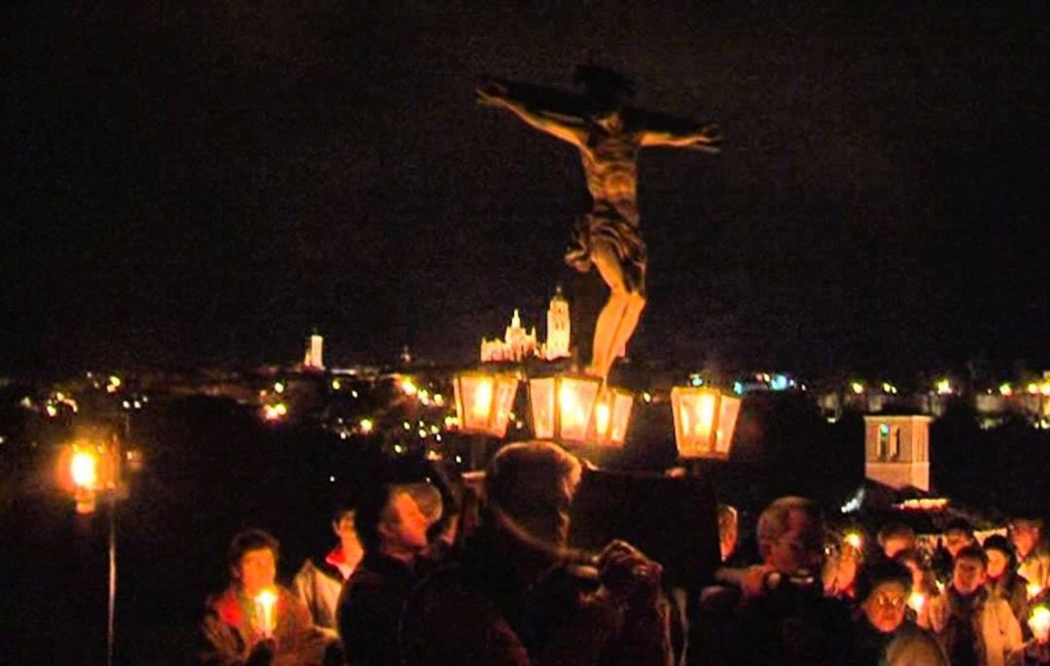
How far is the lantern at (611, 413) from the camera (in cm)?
845.3
